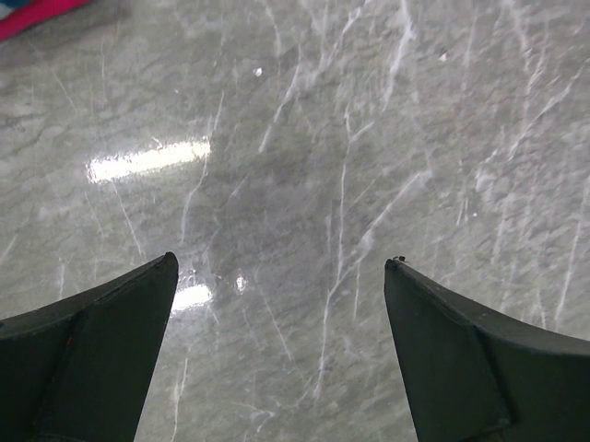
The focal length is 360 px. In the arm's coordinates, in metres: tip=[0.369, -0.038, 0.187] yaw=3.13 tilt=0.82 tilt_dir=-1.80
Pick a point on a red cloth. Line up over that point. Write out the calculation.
Red cloth: at (28, 20)
Where the gripper would land: (242, 225)
Error right in the image ≈ -0.142 m
Error up in the image ≈ 0.138 m
Image right, in the arm's axes = (cos(yaw), sin(yaw)) = (cos(3.13), sin(3.13)) = (-1.000, 0.012)
Image up, in the arm's axes = (-sin(yaw), cos(yaw)) = (-0.012, -1.000)
Move = error right × image right + error up × image up = -0.142 × (-1.000, 0.012) + 0.138 × (-0.012, -1.000) = (0.140, -0.140) m
Goal = tip + move = (0.369, -0.038) + (0.140, -0.140) = (0.509, -0.178) m
Distance to move = √(0.140² + (-0.140)²) = 0.198 m
Lined up before moving (within 0.02 m)? 0.198 ≥ 0.02, so no
